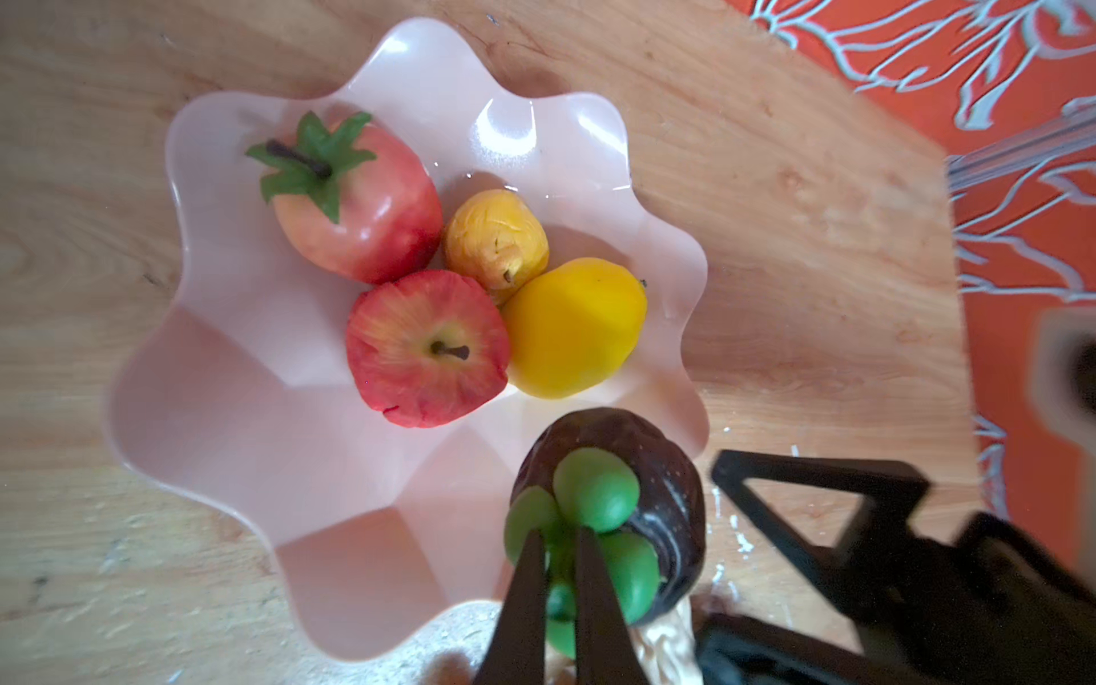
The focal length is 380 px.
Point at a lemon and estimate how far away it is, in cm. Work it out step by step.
Position in the image: (571, 325)
Opposite edges: (547, 272), (600, 383)
Apparent span = √((600 − 547)² + (383 − 272)²) = 123 px
Actual span ≈ 5.9 cm
Depth = focal length × actual span ÷ apparent span = 380 × 5.9 ÷ 123 = 18.2 cm
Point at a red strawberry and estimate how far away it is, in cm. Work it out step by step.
Position in the image: (368, 213)
Opposite edges: (288, 237), (418, 157)
Apparent span = √((418 − 288)² + (237 − 157)²) = 153 px
Actual span ≈ 5.6 cm
Depth = focal length × actual span ÷ apparent span = 380 × 5.6 ÷ 153 = 13.9 cm
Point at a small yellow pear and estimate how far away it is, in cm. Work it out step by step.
Position in the image: (495, 237)
Opposite edges: (462, 204), (523, 284)
Apparent span = √((523 − 462)² + (284 − 204)²) = 101 px
Actual span ≈ 4.7 cm
Depth = focal length × actual span ÷ apparent span = 380 × 4.7 ÷ 101 = 17.7 cm
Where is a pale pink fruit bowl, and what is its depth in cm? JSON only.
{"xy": [237, 415], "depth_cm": 14.1}
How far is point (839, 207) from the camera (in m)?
0.43
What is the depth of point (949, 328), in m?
0.51
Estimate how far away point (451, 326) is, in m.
0.15
